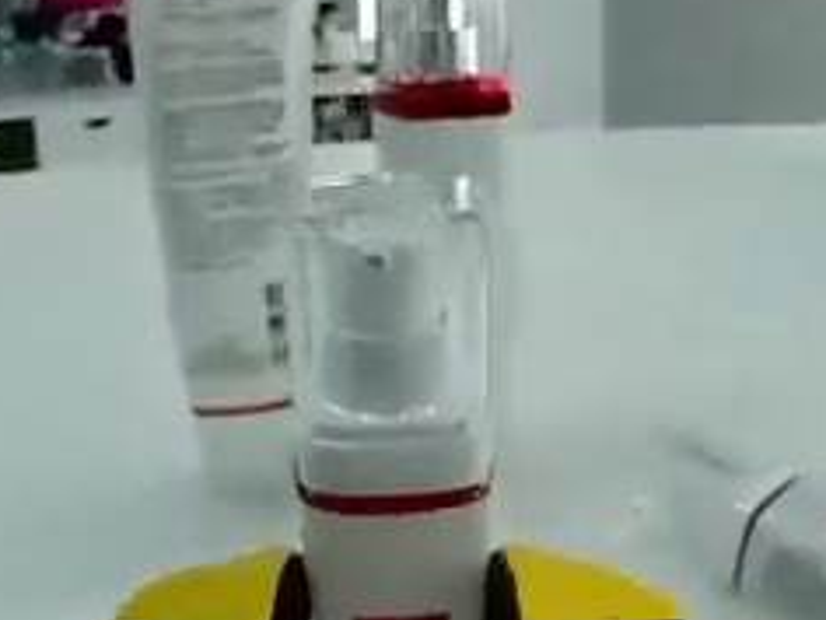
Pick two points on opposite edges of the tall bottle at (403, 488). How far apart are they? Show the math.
Real size ≈ 2.5 cm
Edge pixels: (304, 490), (489, 487)
Apparent size = √((489 − 304)² + (490 − 487)²) = 185 px
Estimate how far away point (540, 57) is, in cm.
308.3
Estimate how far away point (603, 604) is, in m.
0.082
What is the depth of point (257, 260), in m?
0.213
